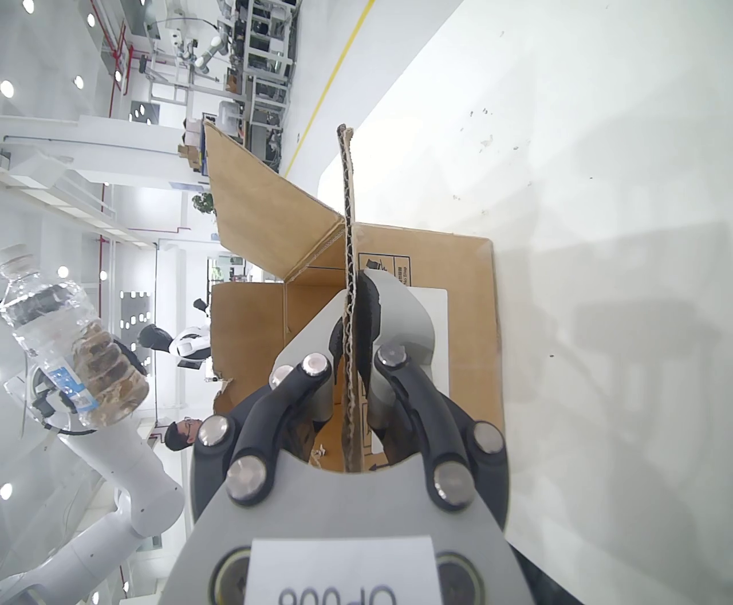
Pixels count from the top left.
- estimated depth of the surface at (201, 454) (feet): 0.2
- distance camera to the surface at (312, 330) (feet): 0.3
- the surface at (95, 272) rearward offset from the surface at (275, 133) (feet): 4.0
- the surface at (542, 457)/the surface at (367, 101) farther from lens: surface at (367, 101)
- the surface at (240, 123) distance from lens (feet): 16.1
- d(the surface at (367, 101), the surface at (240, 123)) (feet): 13.5
